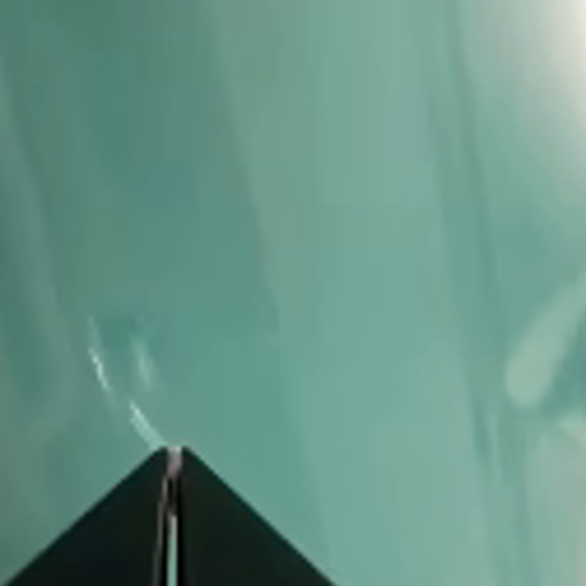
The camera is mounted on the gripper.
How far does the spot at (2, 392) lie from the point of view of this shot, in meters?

It's about 0.322 meters away.

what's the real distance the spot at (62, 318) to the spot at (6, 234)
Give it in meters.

Approximately 0.030 meters.

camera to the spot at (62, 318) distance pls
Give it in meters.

Looks like 0.319 meters.

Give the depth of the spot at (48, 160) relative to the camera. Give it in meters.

It's roughly 0.304 meters from the lens.

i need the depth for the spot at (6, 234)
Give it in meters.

The depth is 0.307 meters.

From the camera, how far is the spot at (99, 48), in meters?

The spot at (99, 48) sits about 0.298 meters away.

